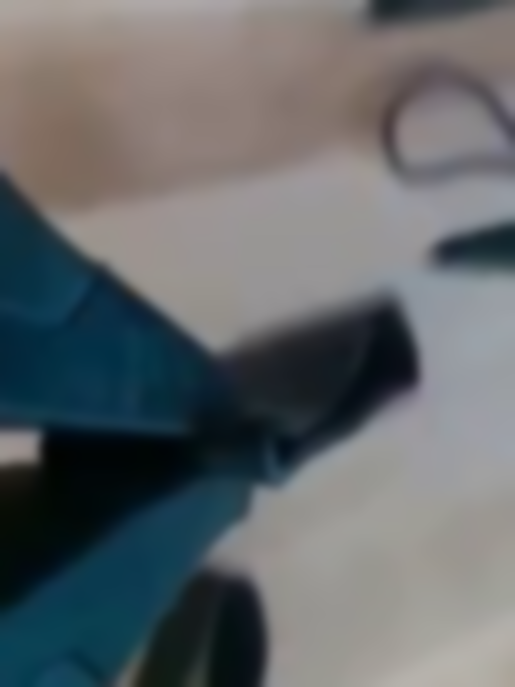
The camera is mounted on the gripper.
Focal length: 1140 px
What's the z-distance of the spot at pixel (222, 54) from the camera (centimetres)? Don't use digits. Twenty-nine centimetres.
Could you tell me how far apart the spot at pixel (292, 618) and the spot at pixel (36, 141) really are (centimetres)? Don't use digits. Thirteen centimetres.
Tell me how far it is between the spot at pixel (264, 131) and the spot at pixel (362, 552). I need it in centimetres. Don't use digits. Eleven centimetres.
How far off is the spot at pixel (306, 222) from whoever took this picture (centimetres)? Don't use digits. Twenty-nine centimetres.
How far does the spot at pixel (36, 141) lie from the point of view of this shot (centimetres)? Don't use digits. Twenty-six centimetres.
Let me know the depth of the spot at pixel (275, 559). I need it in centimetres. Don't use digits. Twenty-eight centimetres.
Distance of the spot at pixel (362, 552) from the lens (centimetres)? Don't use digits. Twenty-nine centimetres.
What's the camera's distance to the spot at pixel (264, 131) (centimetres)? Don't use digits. Twenty-nine centimetres.
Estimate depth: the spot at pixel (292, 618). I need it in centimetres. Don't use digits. Twenty-eight centimetres.
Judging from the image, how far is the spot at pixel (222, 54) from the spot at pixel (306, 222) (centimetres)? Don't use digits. Five centimetres.
